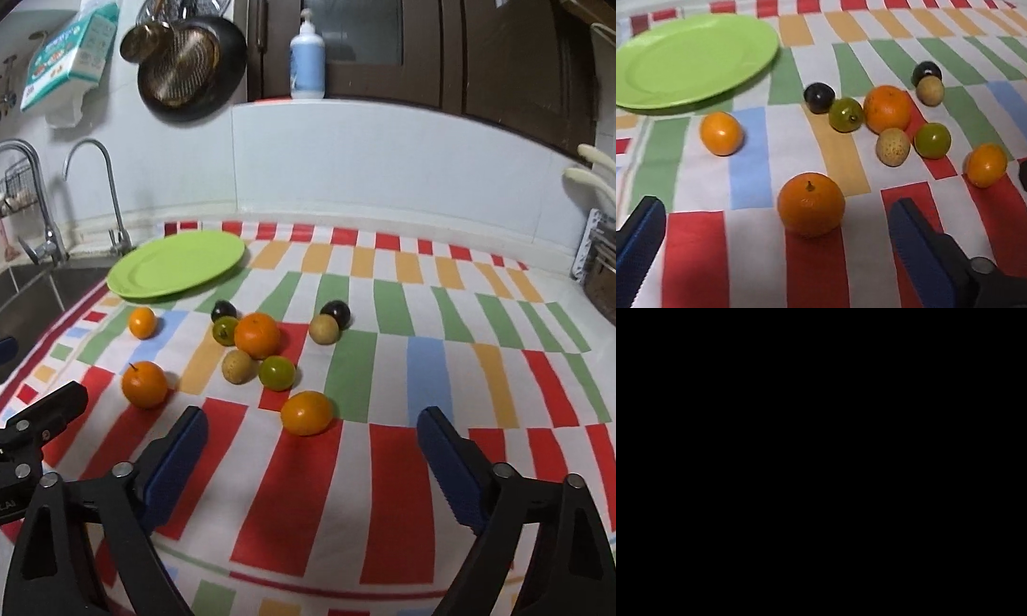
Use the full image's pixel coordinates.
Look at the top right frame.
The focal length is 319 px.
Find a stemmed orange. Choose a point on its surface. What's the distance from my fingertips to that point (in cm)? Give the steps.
Where the fingertips would meet: pixel (776, 197), depth ≈ 13.1 cm
Stemmed orange: pixel (810, 203), depth ≈ 17.2 cm
Ahead = object depth - fingertip depth = 17.2 - 13.1 = 4.1 cm
Right of the fingertips ≈ 1.9 cm
Down from the fingertips ≈ 1.5 cm
Total distance = sqrt(ahead^2 + right^2 + down^2) = sqrt(4.1^2 + 1.9^2 + 1.5^2) = 4.8 cm
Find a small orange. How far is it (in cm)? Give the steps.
Position in the image: (721, 134)
Edges: (705, 115), (737, 151)
Apparent span = sqrt((737 - 705)^2 + (151 - 115)^2) = 48 px
True span ≈ 3.7 cm
Depth = focal length * true span / apparent span = 319 * 3.7 / 48 = 24.6 cm
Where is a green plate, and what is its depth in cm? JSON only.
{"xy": [687, 61], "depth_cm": 36.9}
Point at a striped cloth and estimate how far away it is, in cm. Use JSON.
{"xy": [698, 281], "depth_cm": 16.6}
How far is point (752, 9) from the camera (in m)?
0.478
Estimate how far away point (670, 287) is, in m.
0.163
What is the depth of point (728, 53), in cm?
37.2
